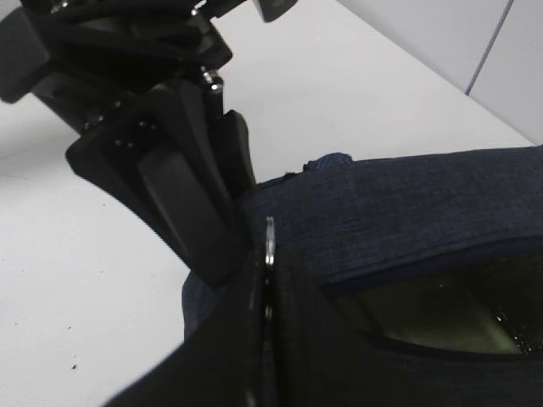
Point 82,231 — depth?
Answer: 15.6 inches.
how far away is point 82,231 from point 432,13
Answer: 20.4 inches.
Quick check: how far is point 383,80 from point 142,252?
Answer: 16.1 inches.
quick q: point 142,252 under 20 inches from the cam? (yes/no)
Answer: Yes.
